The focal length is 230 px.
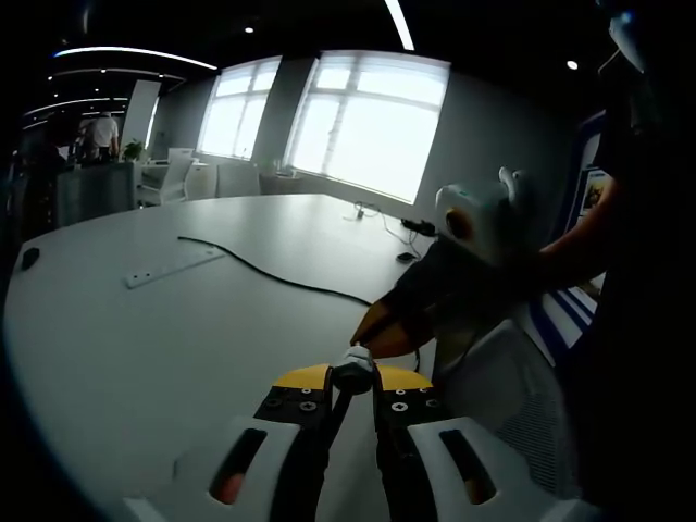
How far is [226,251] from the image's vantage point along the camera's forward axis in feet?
1.916

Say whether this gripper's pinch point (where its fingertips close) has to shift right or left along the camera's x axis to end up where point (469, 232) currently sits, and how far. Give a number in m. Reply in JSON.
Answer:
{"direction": "right", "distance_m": 0.085}

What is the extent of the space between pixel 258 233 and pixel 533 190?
0.803m

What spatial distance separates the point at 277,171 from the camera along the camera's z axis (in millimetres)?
2812

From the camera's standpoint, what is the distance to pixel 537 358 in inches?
8.67

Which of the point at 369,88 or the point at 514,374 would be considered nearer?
the point at 514,374

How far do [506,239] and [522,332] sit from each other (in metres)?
0.239

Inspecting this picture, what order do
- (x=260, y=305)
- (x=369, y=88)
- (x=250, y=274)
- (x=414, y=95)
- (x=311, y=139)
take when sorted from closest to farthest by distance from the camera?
(x=260, y=305), (x=250, y=274), (x=414, y=95), (x=369, y=88), (x=311, y=139)

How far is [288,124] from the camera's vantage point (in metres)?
2.741

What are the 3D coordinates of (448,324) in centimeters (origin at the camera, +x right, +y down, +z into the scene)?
(7.9, 5.0, 17.2)

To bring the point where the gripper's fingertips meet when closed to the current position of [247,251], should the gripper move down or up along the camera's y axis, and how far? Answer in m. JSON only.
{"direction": "up", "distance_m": 0.092}

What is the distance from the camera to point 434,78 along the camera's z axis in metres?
1.851

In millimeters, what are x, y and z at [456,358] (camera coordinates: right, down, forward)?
(192, 174, 367)

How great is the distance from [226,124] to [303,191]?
2.491m

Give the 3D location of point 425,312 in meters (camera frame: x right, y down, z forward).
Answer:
(0.062, 0.041, 0.183)

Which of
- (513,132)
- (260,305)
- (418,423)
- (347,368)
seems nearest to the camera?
(418,423)

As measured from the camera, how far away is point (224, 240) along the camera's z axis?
64.1 centimetres

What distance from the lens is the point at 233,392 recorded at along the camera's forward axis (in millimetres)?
241

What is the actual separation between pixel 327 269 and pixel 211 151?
181.74 inches

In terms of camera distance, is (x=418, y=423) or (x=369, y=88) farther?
(x=369, y=88)

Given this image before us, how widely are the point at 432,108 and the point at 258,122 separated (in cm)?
266.9

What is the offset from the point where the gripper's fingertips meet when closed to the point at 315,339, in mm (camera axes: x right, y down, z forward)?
(-67, 77, 274)

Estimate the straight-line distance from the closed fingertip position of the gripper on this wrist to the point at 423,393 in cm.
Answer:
4.5

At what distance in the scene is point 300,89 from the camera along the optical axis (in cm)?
253.7

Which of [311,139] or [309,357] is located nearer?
[309,357]

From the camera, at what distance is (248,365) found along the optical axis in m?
0.290

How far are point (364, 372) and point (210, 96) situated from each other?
5.765m
